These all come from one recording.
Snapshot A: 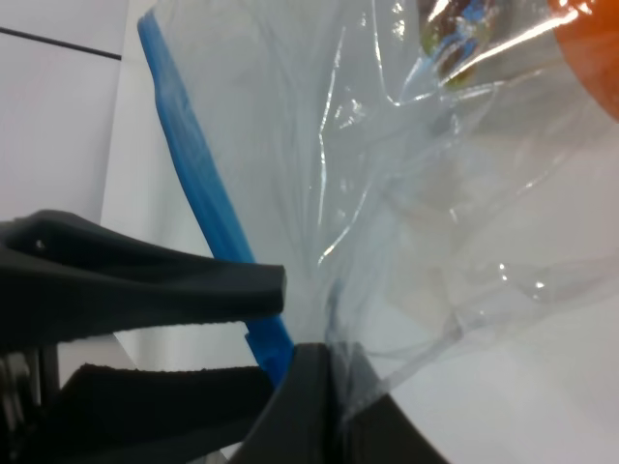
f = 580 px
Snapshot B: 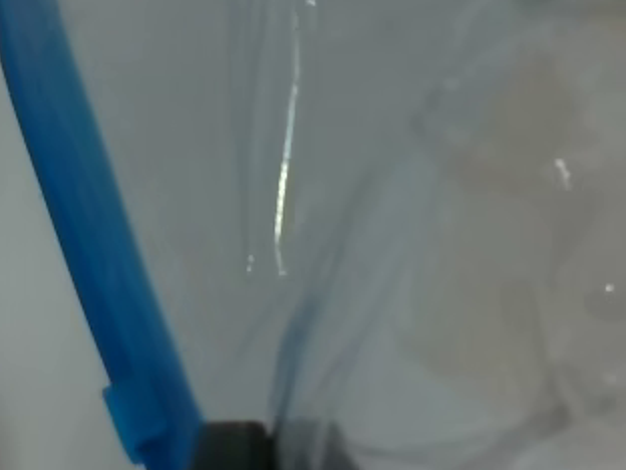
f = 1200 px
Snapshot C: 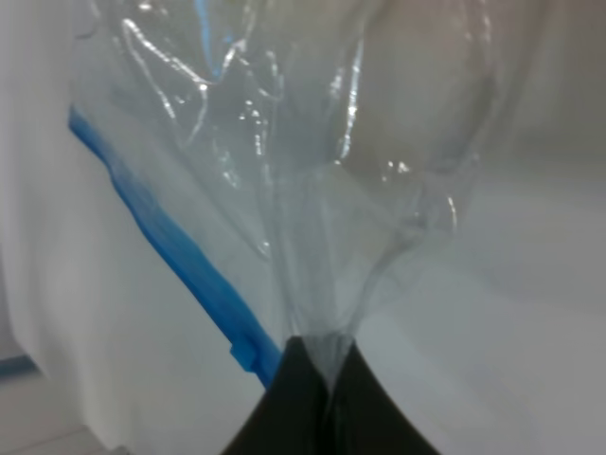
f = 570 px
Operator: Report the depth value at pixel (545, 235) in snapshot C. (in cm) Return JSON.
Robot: {"estimate_cm": 15.2}
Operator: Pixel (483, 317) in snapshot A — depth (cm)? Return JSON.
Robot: {"estimate_cm": 25.8}
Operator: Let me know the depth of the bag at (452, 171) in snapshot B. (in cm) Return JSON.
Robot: {"estimate_cm": 30.2}
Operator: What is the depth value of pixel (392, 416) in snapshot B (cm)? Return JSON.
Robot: {"estimate_cm": 30.7}
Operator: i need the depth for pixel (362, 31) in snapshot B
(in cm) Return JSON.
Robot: {"estimate_cm": 33.5}
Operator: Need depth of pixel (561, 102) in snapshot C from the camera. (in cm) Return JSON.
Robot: {"estimate_cm": 14.3}
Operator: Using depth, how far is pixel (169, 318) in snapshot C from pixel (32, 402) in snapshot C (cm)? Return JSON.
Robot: {"estimate_cm": 44.1}
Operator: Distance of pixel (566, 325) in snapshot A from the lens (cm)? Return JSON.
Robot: {"estimate_cm": 22.3}
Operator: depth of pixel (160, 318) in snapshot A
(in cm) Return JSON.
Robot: {"estimate_cm": 12.5}
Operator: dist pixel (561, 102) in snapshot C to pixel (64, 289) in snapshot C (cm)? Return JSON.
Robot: {"estimate_cm": 48.2}
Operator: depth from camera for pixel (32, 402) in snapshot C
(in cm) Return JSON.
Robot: {"estimate_cm": 69.1}
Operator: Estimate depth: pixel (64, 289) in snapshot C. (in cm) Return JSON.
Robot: {"estimate_cm": 52.5}
